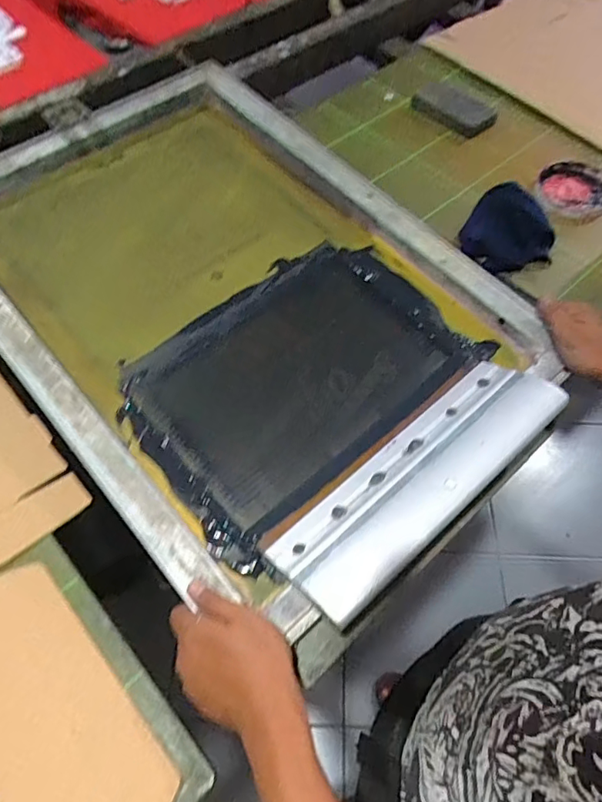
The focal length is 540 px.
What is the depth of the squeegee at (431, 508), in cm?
49.5
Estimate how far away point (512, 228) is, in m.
0.683
